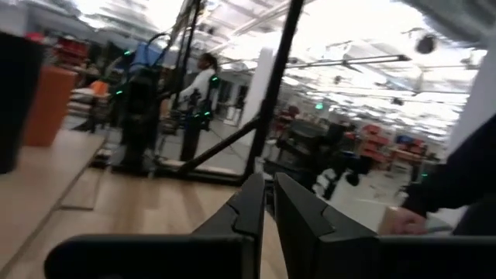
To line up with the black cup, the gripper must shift left.
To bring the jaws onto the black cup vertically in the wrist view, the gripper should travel 5.4 cm up.
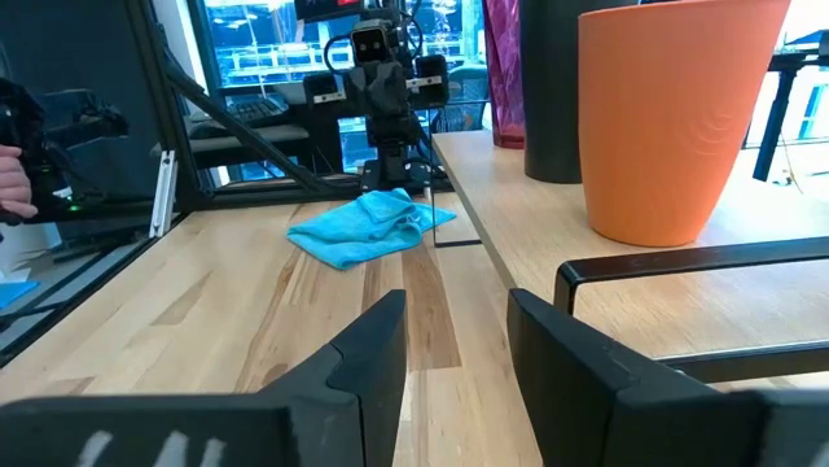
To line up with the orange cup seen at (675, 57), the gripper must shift right.
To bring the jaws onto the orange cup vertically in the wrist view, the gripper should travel 6.3 cm up.
